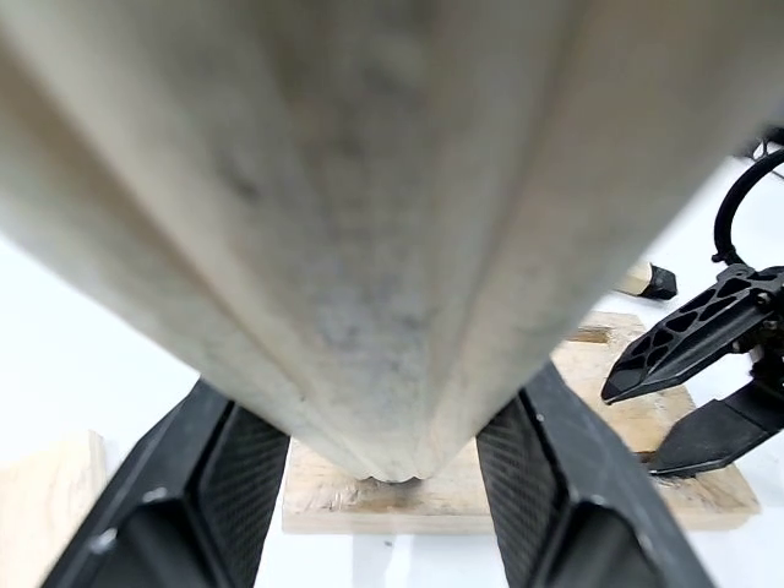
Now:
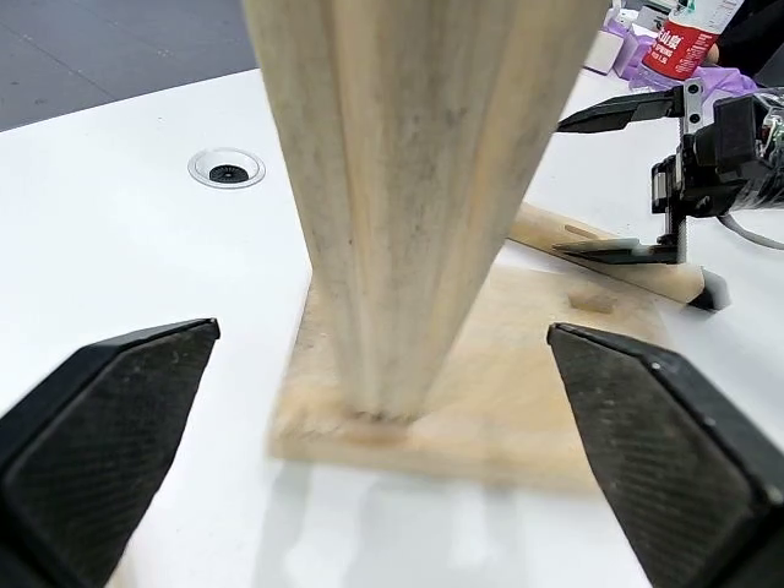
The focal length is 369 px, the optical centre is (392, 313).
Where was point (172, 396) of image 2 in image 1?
on the gripper
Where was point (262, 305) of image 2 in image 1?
hidden
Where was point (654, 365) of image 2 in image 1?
on the gripper
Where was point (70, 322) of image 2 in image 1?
[61, 285]
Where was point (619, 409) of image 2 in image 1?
on the gripper
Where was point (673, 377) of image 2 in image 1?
on the gripper
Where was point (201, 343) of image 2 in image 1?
on the gripper
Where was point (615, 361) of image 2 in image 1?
on the gripper
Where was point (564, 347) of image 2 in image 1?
on the gripper
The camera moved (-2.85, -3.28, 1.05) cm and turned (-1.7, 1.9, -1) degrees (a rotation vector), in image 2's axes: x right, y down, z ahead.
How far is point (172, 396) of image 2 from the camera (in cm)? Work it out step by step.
Match in image 1: it moves with the camera, so can't triangulate
Depth ≈ 7.9 cm
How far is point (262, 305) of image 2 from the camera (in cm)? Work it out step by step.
Match in image 1: hidden, so can't triangulate
Depth ≈ 24.5 cm
